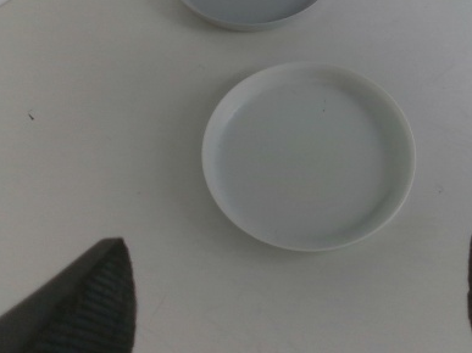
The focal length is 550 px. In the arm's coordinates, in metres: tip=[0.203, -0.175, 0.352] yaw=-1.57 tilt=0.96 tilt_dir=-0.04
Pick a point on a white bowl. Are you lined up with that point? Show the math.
White bowl: at (309, 153)
Going straight down, the gripper lands: below the image
Offset right in the image: about 0.030 m
Offset up in the image: about 0.228 m
Image right, in the arm's axes = (cos(yaw), sin(yaw)) = (cos(-1.57), sin(-1.57)) = (0.001, -1.000)
Image up, in the arm's axes = (-sin(yaw), cos(yaw)) = (1.000, 0.001)
Move = offset right * image right + offset up * image up = 0.030 * (0.001, -1.000) + 0.228 * (1.000, 0.001) = (0.228, -0.030) m
Target = tip + move = (0.203, -0.175) + (0.228, -0.030) = (0.431, -0.205) m
Distance to move = sqrt(0.228^2 + (-0.030)^2) = 0.230 m
Lined up (within 0.02 m)? 0.230 >= 0.02, so no
